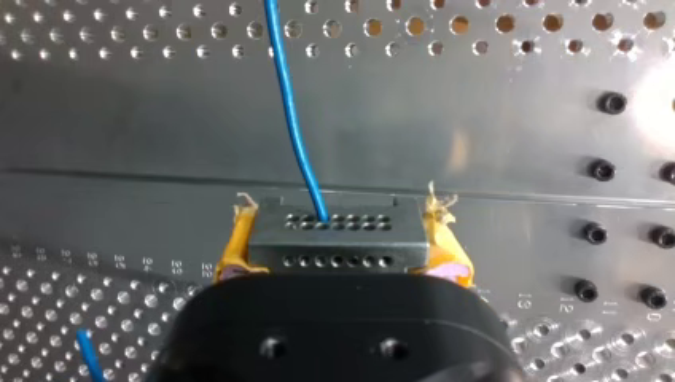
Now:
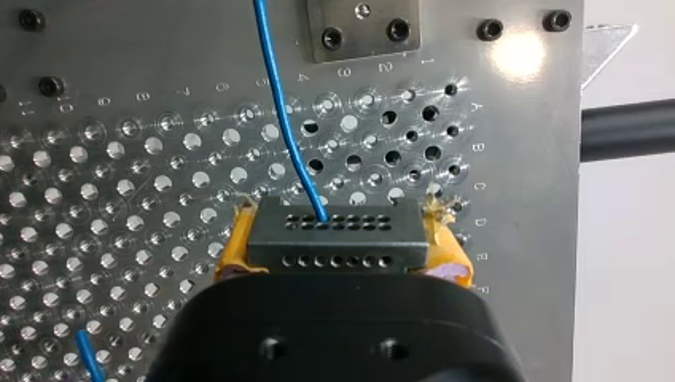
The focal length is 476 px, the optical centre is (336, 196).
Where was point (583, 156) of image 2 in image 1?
out of view
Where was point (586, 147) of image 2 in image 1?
out of view
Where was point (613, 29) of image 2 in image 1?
out of view
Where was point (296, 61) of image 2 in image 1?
out of view
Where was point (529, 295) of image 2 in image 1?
out of view
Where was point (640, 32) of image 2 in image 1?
out of view
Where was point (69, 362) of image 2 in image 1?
out of view
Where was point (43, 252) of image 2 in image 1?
out of view
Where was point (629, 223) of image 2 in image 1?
out of view
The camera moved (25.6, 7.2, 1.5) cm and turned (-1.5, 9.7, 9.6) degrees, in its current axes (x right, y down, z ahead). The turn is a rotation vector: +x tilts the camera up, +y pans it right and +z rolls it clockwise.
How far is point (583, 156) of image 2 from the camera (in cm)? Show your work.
Same point in image 1: out of view, so can't triangulate
Depth by eye ≈ 26.9 cm
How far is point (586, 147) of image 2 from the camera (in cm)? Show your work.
Same point in image 1: out of view, so can't triangulate
Depth by eye ≈ 26.6 cm
